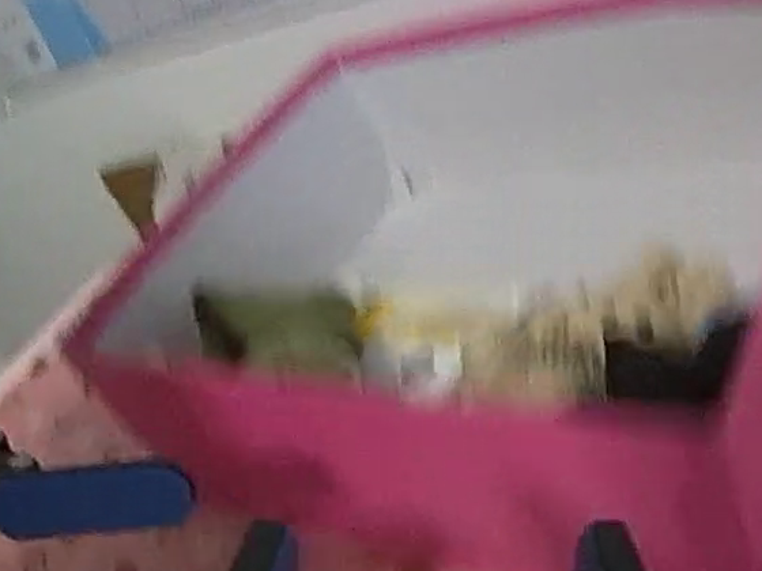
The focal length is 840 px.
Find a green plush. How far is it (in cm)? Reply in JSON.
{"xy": [278, 325], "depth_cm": 34.4}
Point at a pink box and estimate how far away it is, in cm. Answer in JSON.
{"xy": [468, 461], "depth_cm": 21.7}
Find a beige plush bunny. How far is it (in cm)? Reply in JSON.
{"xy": [604, 312], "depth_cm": 30.0}
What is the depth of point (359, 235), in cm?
47.4
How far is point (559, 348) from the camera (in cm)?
29.8
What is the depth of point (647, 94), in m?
0.374
